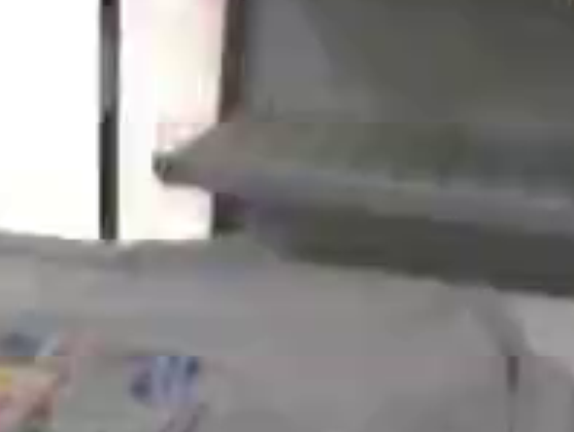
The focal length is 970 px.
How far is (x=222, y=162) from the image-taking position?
1.31 metres

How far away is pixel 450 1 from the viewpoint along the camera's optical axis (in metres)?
1.53

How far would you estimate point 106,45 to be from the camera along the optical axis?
1.18 m

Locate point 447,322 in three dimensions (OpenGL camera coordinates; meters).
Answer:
(0.093, -0.062, -0.558)

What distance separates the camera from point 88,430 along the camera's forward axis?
0.44 meters

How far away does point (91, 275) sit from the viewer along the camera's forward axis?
612 millimetres

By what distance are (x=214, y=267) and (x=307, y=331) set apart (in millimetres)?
111

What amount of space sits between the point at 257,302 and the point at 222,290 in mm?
28

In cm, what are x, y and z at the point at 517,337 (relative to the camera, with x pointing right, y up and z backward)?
(13.1, -6.9, -54.2)

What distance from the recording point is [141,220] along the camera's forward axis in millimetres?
1951

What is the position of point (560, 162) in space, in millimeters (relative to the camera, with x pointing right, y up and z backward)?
(359, 73, -1239)

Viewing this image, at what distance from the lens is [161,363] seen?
0.50 meters

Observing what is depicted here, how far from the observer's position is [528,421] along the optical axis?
447mm

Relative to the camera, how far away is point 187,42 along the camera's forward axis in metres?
1.87
